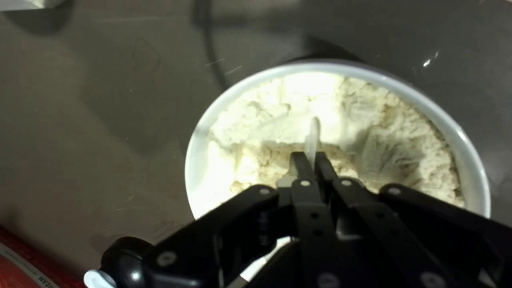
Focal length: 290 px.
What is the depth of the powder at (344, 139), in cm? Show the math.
True span ≈ 12.5 cm
Edge pixels: (209, 141), (443, 138)
Span in pixels = √((443 − 209)² + (141 − 138)²) = 234 px
Distance = focal length × true span ÷ span in pixels = 290 × 12.5 ÷ 234 = 15.5 cm
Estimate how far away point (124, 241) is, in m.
0.34
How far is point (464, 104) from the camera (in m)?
0.18
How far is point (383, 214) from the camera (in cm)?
9.9
